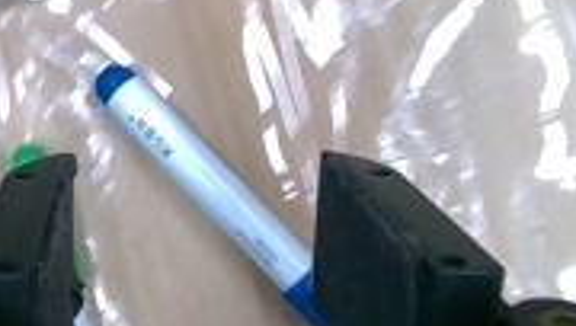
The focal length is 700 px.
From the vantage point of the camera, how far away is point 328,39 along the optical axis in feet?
0.774

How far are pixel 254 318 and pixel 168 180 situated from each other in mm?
52

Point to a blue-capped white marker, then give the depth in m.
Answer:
[203, 196], 0.216 m

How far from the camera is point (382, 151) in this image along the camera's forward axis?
235 millimetres

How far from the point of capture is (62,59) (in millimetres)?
227

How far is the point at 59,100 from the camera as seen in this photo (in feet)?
0.740

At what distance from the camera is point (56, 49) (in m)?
0.227

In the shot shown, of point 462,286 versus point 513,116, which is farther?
point 513,116

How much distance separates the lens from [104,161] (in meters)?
0.225

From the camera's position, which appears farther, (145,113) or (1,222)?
(145,113)

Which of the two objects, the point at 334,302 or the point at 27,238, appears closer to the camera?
the point at 27,238

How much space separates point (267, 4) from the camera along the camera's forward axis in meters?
0.235

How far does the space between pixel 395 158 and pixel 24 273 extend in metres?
0.177

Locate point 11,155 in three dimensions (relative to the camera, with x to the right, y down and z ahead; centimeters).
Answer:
(-9.3, -0.3, 22.2)

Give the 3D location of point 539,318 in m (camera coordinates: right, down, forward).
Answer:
(0.024, 0.015, 0.076)

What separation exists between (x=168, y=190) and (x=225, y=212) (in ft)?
0.078

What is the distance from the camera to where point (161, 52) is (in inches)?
9.06

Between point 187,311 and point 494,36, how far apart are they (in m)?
0.132
